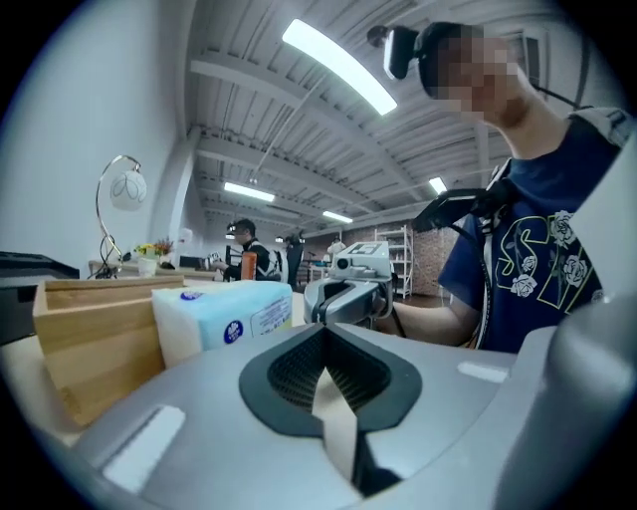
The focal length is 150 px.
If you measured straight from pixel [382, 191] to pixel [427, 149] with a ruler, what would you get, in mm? 1441 mm
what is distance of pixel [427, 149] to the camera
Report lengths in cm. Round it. 174 cm
